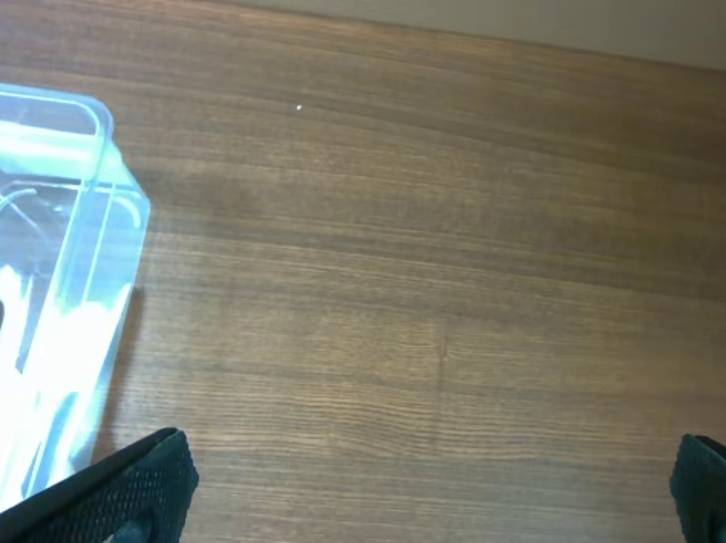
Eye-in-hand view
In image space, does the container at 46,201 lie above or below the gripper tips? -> above
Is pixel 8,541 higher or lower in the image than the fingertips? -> lower
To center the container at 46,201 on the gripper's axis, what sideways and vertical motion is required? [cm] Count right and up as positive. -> (-28.6, -3.0)
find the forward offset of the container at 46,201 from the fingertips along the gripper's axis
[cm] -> 27.8
